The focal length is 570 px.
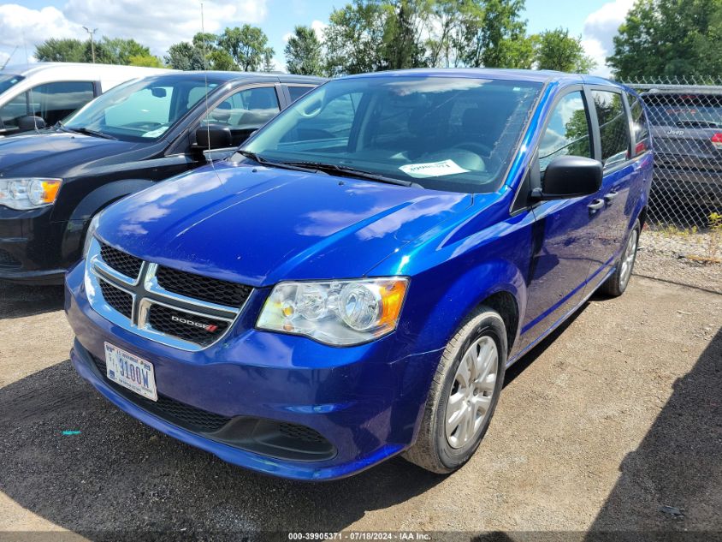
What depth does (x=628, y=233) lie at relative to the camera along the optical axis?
4.71m

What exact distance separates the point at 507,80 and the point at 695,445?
2.19 meters

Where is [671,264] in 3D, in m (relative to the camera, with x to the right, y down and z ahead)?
(3.41, -0.07, 6.29)

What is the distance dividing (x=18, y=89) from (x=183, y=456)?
5613mm

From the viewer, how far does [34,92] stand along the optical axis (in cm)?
653

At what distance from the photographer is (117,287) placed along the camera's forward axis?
2.37 meters

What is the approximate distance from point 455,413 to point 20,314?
11.3ft

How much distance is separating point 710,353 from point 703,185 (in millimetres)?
4078

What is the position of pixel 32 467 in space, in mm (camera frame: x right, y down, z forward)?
(-1454, 870, 2538)

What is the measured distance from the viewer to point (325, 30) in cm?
5950

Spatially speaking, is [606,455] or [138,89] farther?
[138,89]

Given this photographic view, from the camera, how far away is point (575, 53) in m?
59.1

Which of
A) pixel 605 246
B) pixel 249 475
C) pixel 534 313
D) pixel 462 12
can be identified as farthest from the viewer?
pixel 462 12

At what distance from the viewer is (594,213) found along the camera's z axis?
354 cm

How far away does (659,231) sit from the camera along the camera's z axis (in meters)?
7.50

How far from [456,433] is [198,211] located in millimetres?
1482

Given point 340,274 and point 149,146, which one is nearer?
point 340,274

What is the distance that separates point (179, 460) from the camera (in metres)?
2.63

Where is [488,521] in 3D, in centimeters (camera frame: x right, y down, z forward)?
(52, 103, 235)

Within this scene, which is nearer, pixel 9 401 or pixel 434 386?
pixel 434 386

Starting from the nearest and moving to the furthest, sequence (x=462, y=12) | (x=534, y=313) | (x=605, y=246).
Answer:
1. (x=534, y=313)
2. (x=605, y=246)
3. (x=462, y=12)

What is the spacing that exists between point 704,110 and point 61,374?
24.9 feet

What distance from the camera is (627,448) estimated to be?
2.91 meters
